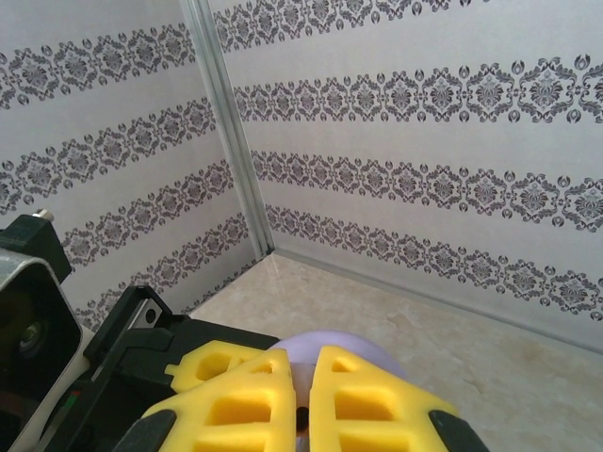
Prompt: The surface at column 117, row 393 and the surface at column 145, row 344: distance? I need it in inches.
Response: 0.7 inches.

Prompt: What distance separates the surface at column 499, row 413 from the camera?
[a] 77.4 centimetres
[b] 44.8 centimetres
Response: [b] 44.8 centimetres

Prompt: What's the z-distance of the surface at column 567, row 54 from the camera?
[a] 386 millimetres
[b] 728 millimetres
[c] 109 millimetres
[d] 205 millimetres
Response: [a] 386 millimetres

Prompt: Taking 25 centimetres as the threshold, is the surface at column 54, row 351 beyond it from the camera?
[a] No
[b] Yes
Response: [a] No

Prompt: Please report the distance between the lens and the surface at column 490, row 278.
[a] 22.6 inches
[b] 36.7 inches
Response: [a] 22.6 inches

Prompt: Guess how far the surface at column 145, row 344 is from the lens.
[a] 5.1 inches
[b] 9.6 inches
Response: [a] 5.1 inches

